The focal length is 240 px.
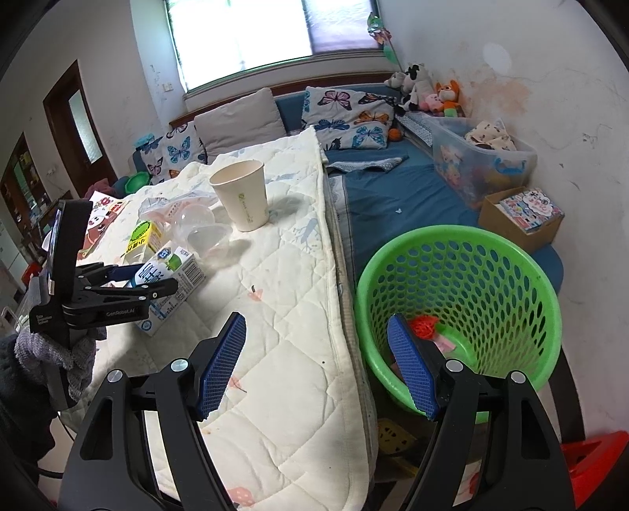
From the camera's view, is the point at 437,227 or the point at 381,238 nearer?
the point at 437,227

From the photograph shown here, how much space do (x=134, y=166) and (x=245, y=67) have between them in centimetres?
141.4

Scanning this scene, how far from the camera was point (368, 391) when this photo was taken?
177 millimetres

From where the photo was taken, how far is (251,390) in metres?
0.172

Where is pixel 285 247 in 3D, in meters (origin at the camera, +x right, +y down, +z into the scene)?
(-0.037, -0.007, 0.290)

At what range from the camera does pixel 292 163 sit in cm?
47.4

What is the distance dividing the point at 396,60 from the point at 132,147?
2379 mm

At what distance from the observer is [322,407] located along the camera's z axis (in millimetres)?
155

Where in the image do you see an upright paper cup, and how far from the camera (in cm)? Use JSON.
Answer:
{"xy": [244, 201], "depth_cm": 29.4}

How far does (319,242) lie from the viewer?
0.285 m

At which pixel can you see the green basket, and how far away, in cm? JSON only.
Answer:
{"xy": [491, 244], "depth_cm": 28.8}

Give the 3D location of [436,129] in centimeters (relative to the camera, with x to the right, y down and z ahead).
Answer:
(49.7, -51.3, 82.1)

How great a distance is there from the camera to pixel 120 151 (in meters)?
1.584

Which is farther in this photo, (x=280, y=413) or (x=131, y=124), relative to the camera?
(x=131, y=124)

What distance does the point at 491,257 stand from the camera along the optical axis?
11.68 inches

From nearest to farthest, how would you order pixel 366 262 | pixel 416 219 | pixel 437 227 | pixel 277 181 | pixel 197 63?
pixel 437 227, pixel 277 181, pixel 366 262, pixel 416 219, pixel 197 63

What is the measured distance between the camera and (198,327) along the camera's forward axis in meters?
0.226

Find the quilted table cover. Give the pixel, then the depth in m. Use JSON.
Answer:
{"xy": [283, 299], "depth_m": 0.237}

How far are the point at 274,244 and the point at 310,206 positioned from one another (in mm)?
86

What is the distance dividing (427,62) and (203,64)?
208.8 centimetres
